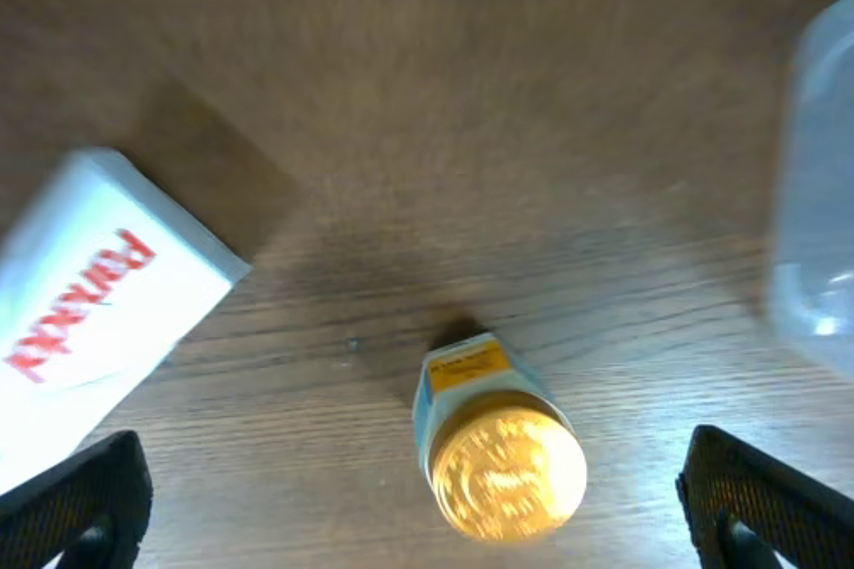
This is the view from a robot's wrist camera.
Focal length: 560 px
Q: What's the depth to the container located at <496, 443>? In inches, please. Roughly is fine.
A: Around 5 inches
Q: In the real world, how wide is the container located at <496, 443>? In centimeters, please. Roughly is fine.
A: Around 4 centimeters
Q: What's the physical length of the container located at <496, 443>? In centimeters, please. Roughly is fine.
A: Around 6 centimeters
